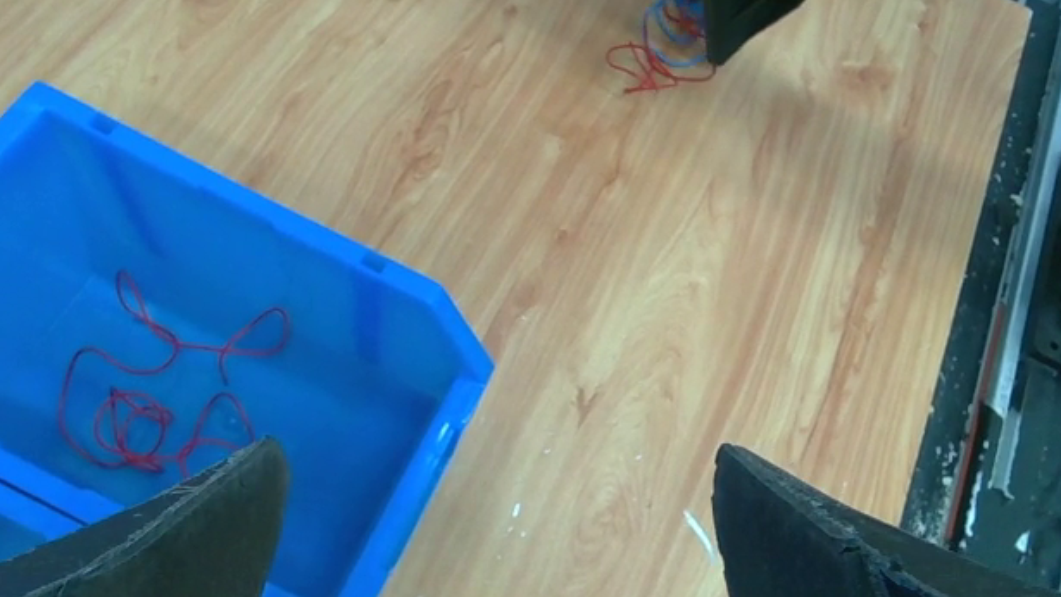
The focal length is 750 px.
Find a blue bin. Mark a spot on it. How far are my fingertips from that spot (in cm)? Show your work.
Where the fingertips would meet: pixel (496, 460), depth ≈ 14.9 cm
Blue bin: pixel (71, 211), depth ≈ 36.7 cm
Forward = object depth - fingertip depth = 36.7 - 14.9 = 21.8 cm
Right of the fingertips ≈ -21.3 cm
Down from the fingertips ≈ -9.7 cm
Distance = √(forward² + right² + down²) = √(21.8² + (-21.3)² + (-9.7)²) = 32.0 cm
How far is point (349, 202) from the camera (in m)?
0.46
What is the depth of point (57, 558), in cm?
8.8
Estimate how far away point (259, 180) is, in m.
0.45
